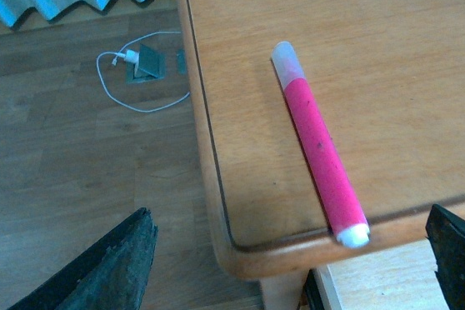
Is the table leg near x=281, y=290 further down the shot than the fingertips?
yes
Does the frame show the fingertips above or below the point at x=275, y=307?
above
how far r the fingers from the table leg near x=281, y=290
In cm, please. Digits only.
19.5
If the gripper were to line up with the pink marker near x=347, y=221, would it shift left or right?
right
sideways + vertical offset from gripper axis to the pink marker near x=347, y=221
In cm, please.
right 3.1, down 3.2
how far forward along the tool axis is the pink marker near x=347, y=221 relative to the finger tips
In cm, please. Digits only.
3.3
